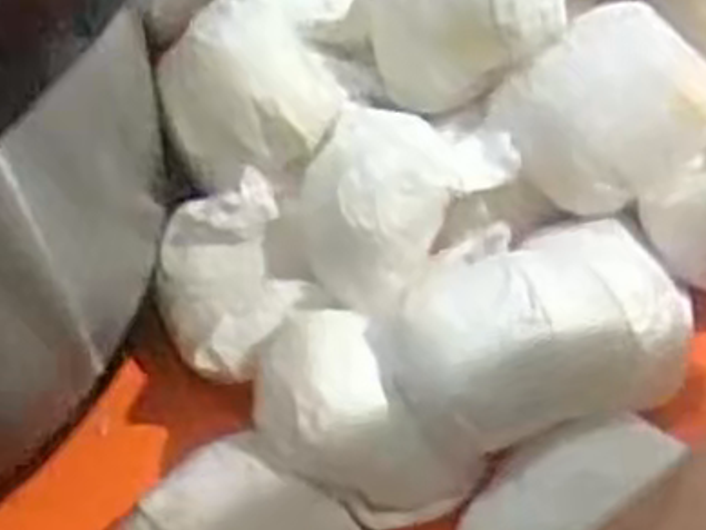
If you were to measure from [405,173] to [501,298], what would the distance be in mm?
80

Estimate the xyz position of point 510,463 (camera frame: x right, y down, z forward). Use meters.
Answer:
(0.061, 0.076, 0.521)

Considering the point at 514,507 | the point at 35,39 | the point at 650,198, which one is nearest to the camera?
the point at 35,39

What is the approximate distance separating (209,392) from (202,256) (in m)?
0.060

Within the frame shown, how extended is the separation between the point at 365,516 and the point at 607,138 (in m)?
0.184

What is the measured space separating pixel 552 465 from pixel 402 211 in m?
0.114

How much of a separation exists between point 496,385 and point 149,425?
172mm

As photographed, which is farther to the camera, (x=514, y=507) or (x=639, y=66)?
(x=639, y=66)

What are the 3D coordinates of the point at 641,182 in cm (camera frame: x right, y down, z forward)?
(11.9, -3.4, 56.9)

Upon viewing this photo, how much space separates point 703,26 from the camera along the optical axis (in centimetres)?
62.5

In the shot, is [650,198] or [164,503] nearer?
[164,503]

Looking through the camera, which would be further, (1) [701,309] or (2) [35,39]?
(1) [701,309]

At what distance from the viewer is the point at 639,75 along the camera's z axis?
22.68 inches

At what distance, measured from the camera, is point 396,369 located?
51.1 centimetres

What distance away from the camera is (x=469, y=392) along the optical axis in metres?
0.498

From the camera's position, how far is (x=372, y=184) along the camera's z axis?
53.4 cm

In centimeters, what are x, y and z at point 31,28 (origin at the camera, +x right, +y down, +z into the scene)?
(-8.4, -6.2, 36.0)

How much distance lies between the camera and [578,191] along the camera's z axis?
1.886 feet

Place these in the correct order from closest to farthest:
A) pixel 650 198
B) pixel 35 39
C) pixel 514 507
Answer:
pixel 35 39 < pixel 514 507 < pixel 650 198

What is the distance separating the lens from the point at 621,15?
58.1cm

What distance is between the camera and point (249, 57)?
577 millimetres

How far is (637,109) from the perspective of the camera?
1.876ft

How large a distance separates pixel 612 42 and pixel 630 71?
1.4 cm
